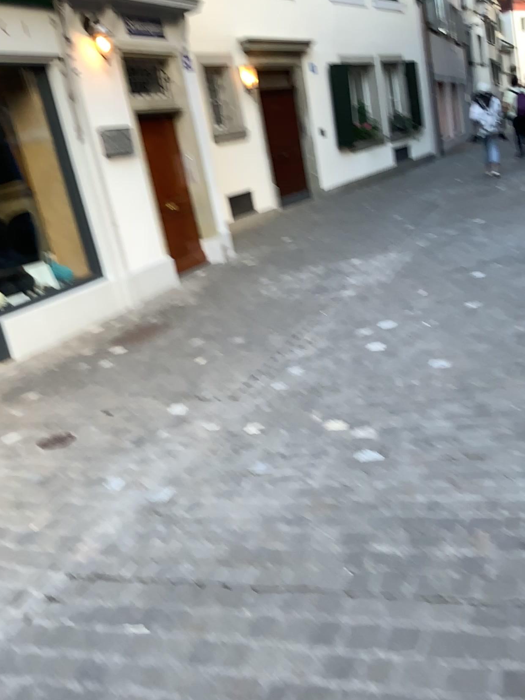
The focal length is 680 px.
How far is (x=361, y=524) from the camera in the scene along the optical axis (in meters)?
2.35

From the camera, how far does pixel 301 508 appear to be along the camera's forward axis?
2557 millimetres

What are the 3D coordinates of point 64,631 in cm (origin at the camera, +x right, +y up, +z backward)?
(-64, -91, -216)

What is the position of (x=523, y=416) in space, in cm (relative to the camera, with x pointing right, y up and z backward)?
(110, -28, -286)

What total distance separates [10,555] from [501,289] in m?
3.63

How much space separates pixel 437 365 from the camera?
371cm

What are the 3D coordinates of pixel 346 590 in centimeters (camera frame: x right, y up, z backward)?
(25, -72, -202)

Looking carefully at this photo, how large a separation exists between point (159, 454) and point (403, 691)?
80.0 inches

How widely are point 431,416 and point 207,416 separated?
4.26 feet

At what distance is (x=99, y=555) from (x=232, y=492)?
0.59 metres

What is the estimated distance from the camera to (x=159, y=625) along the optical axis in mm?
2076

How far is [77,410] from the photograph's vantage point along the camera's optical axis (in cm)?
436

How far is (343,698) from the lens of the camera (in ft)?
5.31

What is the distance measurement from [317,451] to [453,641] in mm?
1366

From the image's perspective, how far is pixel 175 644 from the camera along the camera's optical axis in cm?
197

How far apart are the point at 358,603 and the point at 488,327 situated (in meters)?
2.57

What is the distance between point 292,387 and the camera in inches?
155

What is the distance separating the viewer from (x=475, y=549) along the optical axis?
2.06 m
